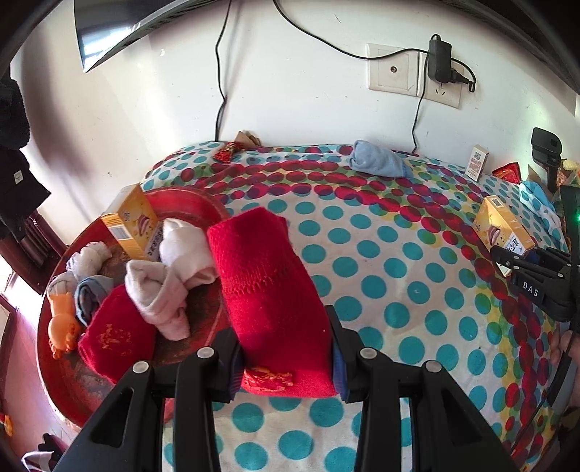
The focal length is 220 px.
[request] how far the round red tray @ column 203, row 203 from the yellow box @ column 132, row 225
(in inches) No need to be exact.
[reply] 4 in
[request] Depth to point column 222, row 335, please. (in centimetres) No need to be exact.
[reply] 9 cm
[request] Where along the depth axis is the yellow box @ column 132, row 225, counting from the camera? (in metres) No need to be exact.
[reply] 0.19 m
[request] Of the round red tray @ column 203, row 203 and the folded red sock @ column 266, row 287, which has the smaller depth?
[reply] the folded red sock
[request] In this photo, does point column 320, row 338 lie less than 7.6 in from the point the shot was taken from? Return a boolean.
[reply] true
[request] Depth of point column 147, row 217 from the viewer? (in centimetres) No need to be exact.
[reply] 22 cm
